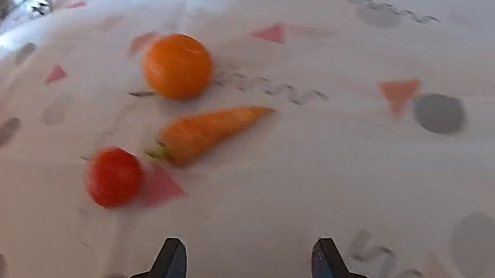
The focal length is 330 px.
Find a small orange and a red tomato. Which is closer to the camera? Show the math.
Small orange: pixel (176, 64), depth ≈ 16.8 cm
Red tomato: pixel (114, 177), depth ≈ 14.6 cm
Depths: 14.6 < 16.8
Closer to the camera: red tomato
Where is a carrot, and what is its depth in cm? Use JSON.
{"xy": [188, 136], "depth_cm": 15.6}
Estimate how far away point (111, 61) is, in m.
0.228
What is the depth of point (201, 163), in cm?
16.2
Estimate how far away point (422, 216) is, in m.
0.126
